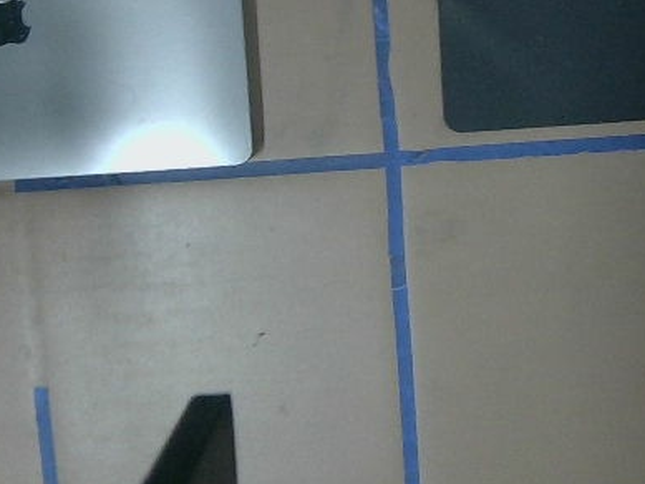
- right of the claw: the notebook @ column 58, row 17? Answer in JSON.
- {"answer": false}
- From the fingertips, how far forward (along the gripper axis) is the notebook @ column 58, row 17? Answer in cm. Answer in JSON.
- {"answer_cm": 34.5}
